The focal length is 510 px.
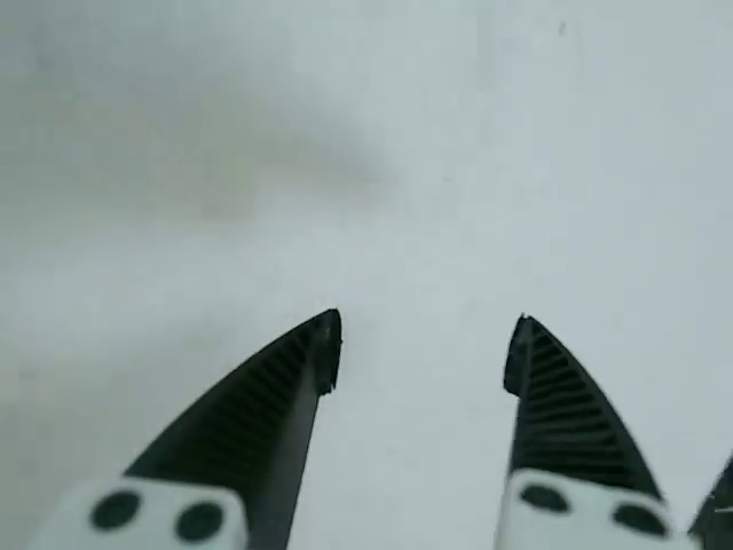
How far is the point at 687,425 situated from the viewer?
0.845 feet

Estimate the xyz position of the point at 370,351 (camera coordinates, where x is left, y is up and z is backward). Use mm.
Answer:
(2, -28, -188)

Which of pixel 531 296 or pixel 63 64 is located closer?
pixel 63 64

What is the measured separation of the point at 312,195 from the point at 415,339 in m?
0.067

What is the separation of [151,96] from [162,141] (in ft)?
0.039

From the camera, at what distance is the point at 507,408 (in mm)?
219

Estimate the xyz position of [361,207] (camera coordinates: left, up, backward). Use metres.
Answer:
(0.005, 0.022, -0.168)

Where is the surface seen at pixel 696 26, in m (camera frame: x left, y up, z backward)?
(-0.113, 0.088, -0.181)

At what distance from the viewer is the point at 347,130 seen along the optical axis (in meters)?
0.158

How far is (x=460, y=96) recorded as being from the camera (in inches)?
6.51

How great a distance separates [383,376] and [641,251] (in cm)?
11.5

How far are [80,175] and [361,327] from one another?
0.097 m

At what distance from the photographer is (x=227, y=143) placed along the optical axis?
0.491 feet

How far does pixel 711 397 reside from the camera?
10.01 inches

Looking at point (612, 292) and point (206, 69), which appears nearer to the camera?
point (206, 69)

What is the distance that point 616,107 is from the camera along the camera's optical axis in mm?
183

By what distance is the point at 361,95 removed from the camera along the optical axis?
0.513ft

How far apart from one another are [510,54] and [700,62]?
0.256 feet

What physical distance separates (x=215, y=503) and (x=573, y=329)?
175 mm

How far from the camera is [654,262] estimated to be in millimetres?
212

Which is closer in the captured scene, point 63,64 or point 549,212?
point 63,64
